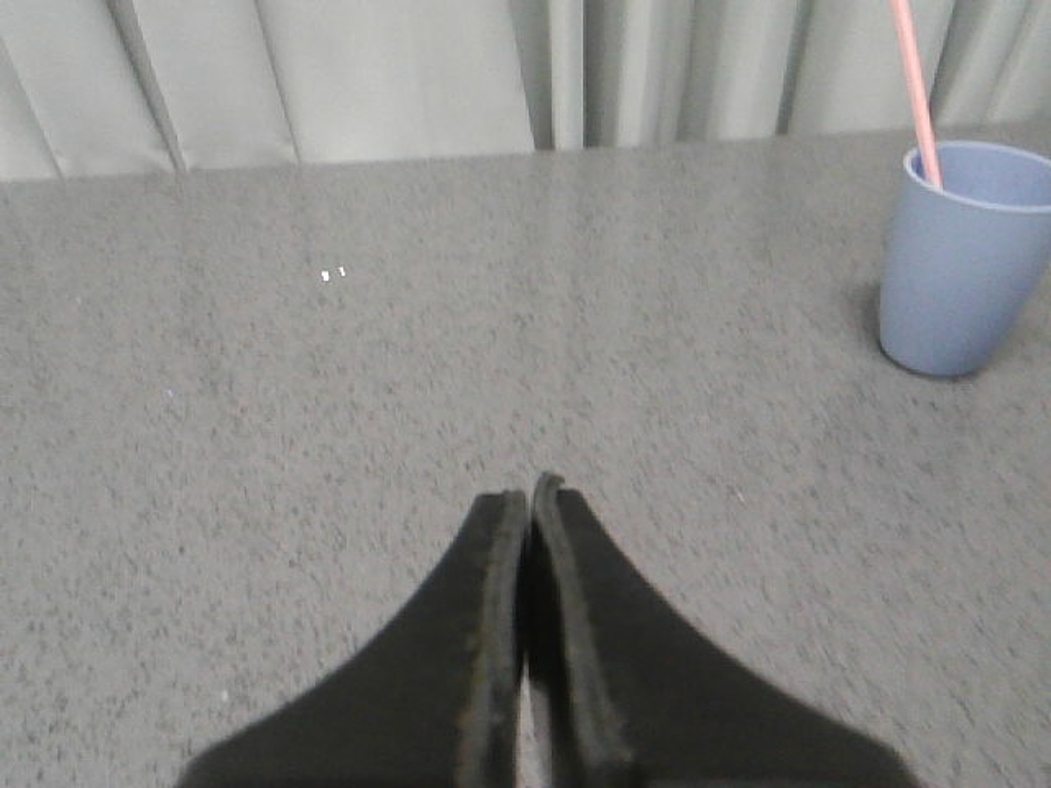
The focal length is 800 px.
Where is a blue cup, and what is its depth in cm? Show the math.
Pixel: (969, 245)
Edge pixels: (951, 374), (984, 143)
Size in pixels = √((984 − 951)² + (374 − 143)²) = 233 px
True size ≈ 12.1 cm
Distance = focal length × true size ÷ size in pixels = 800 × 12.1 ÷ 233 = 41.5 cm
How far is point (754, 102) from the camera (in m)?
0.697
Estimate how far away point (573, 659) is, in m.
0.076
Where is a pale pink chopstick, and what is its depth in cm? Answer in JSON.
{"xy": [904, 28], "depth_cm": 39.6}
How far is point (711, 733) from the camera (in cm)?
6.2
